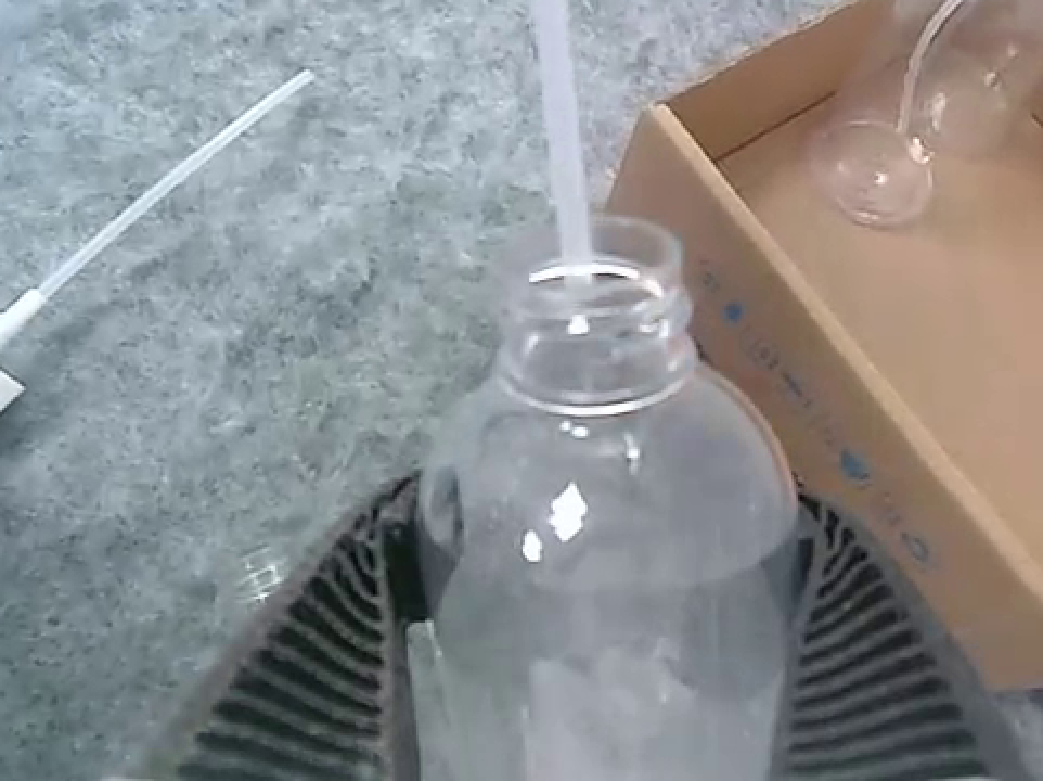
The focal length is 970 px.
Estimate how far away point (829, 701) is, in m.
0.092
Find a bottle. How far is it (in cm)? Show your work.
Pixel: (612, 497)
Edge pixels: (423, 536), (794, 536)
Size in the image = 794 - 423 = 371 px
Actual size ~ 4.4 cm
Distance = focal length * actual size / size in the image = 970 * 4.4 / 371 = 11.5 cm
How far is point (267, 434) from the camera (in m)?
0.229
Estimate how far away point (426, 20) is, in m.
0.286
